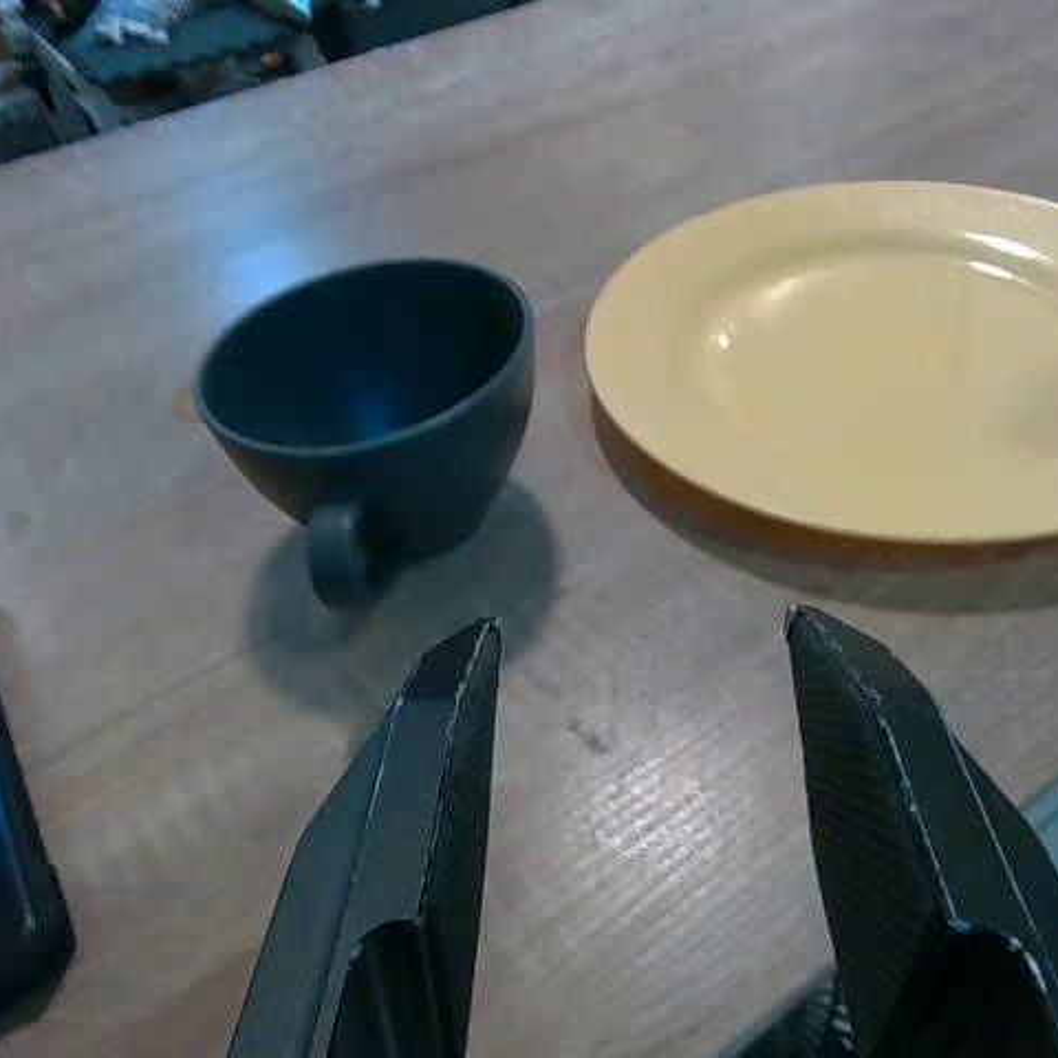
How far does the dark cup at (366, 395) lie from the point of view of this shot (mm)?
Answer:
I'd estimate 289 mm.
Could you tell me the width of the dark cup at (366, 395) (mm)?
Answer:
I'd estimate 87 mm.
